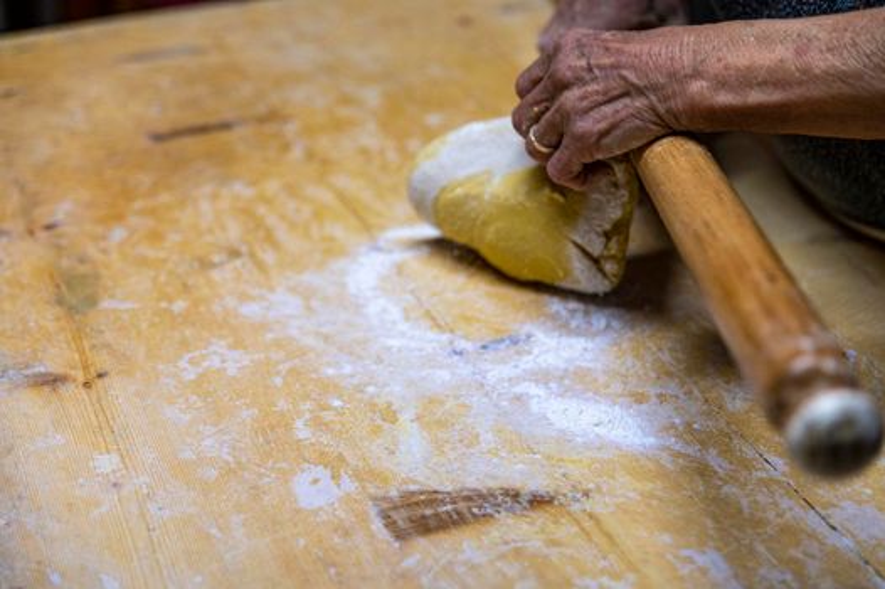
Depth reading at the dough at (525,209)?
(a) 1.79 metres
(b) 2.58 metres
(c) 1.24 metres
c
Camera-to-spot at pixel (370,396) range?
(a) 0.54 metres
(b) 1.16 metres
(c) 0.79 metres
b
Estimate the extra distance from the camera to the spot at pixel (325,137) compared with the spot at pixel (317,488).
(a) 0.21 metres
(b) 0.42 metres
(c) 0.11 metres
b
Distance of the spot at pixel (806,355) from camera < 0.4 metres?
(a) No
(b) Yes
a
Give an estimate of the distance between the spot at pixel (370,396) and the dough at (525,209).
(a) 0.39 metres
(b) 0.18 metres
b
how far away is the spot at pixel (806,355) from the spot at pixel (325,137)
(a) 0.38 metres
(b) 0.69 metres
b
